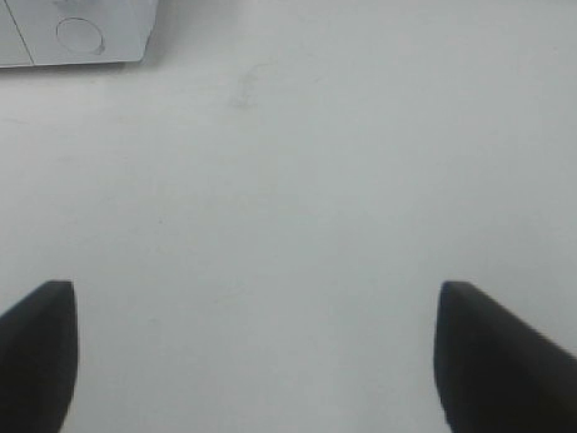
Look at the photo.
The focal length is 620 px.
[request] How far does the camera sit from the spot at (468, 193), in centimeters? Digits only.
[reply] 42.9
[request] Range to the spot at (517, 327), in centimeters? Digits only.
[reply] 10.4
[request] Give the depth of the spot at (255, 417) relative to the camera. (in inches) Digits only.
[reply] 13.6
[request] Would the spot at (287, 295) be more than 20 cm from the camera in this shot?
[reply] yep
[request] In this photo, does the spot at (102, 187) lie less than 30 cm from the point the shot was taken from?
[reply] nope
